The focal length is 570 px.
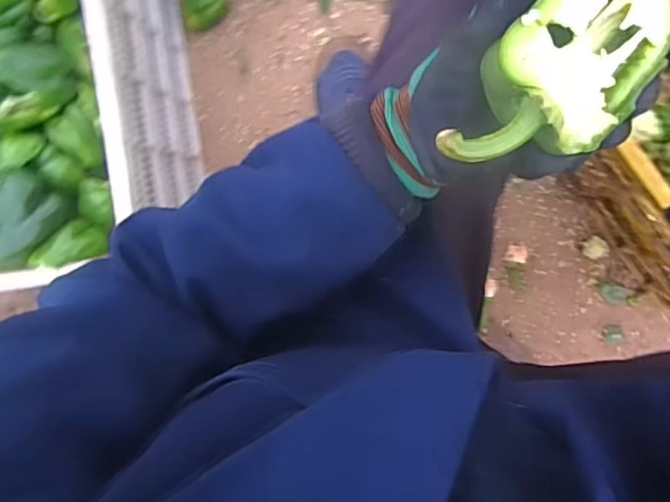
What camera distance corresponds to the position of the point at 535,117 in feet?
0.772

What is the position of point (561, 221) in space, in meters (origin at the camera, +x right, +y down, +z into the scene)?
(0.328, -0.043, 0.808)

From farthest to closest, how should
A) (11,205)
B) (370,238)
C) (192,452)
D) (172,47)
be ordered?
1. (172,47)
2. (11,205)
3. (370,238)
4. (192,452)

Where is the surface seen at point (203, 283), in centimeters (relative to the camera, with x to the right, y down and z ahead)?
(-7.7, 1.8, 34.5)

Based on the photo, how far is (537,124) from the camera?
0.235 meters

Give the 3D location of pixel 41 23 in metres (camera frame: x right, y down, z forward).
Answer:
(-0.312, -0.244, 0.618)

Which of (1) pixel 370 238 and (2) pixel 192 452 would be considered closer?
(2) pixel 192 452

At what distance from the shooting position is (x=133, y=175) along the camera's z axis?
64.7 cm

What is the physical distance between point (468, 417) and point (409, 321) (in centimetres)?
15.1

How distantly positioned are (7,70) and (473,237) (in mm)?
479

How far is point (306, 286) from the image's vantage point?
362mm

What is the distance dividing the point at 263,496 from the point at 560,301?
71.1cm

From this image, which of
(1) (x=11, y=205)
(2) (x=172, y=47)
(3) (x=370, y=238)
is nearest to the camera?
(3) (x=370, y=238)

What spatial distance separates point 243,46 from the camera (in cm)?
84.3

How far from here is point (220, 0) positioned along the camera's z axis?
79.9 centimetres

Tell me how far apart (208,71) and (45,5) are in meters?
0.273

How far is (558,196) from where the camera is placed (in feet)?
2.629

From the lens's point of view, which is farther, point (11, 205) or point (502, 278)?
point (502, 278)

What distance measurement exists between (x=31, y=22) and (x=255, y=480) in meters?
0.604

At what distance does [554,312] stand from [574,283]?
52 mm

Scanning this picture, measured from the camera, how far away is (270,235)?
13.43 inches

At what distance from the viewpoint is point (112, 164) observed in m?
0.616

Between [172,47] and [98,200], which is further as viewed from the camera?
[172,47]
